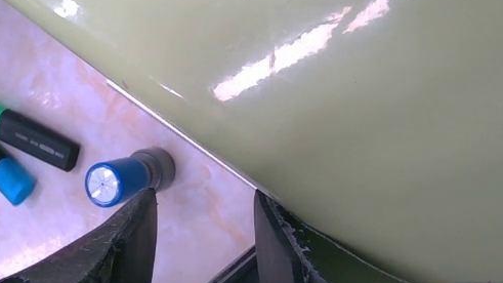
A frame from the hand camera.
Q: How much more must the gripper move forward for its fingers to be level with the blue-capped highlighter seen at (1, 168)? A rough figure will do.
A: 13 cm
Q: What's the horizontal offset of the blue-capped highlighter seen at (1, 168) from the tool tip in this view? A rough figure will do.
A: 17 cm to the left
